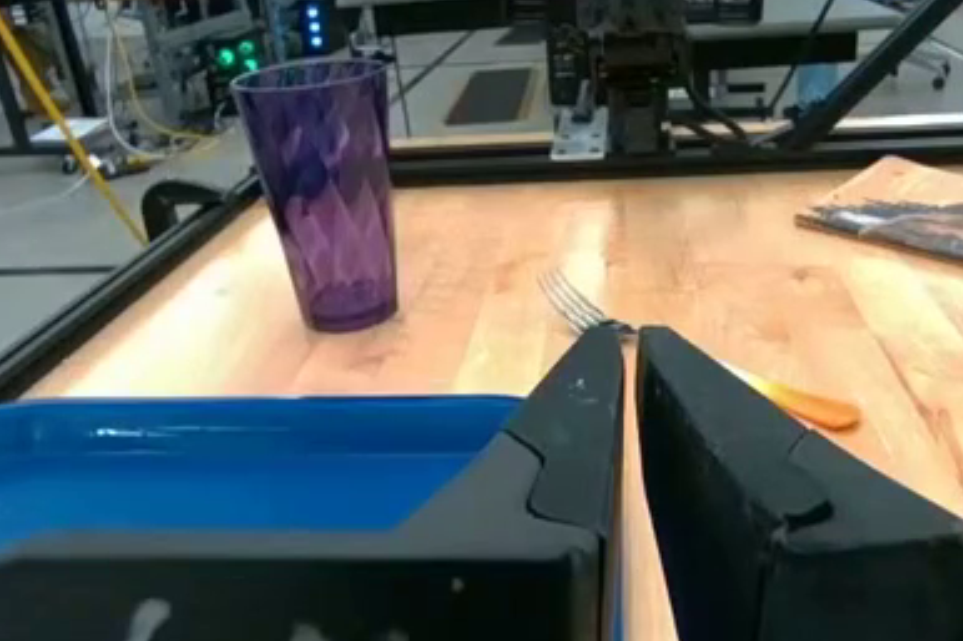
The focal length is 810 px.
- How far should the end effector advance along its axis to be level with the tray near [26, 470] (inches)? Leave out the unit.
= 9.5
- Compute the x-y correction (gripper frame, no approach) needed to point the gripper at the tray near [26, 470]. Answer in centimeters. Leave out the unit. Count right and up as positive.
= [-27.8, -19.2]
